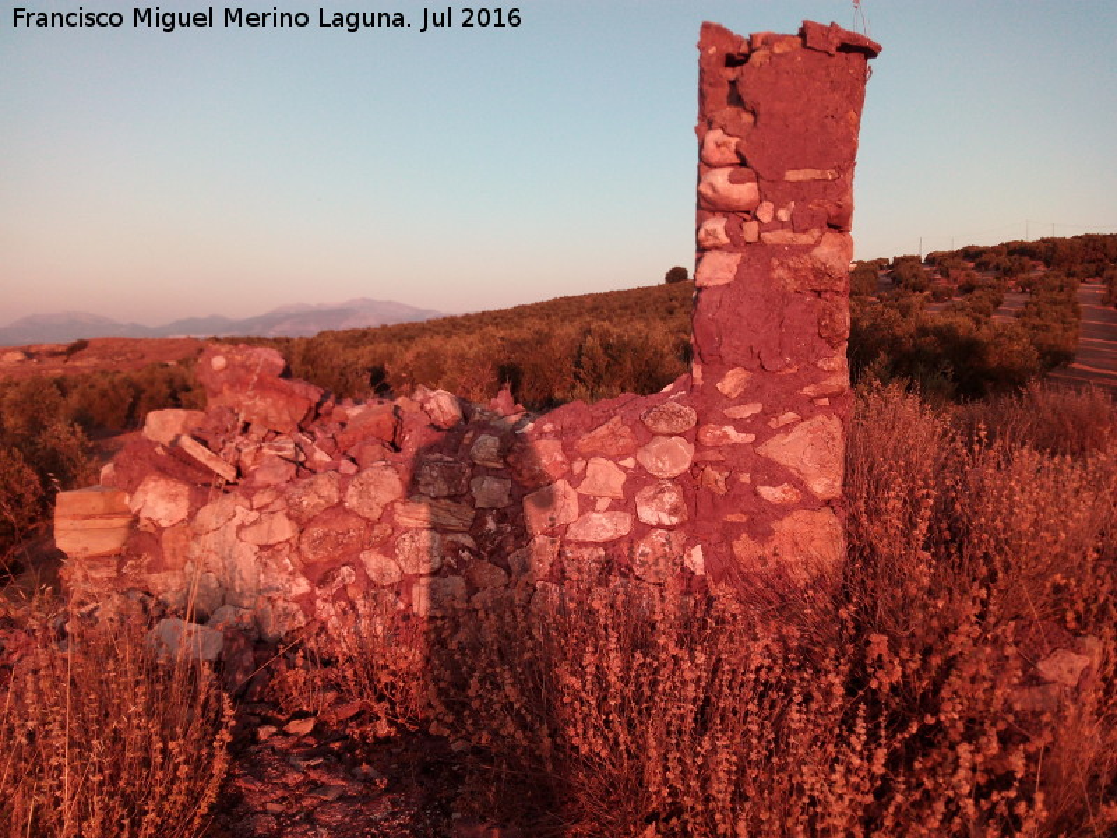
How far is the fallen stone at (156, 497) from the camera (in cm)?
380.9
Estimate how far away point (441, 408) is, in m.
4.38
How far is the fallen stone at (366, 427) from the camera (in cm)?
420.3
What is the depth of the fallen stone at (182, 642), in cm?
341.6
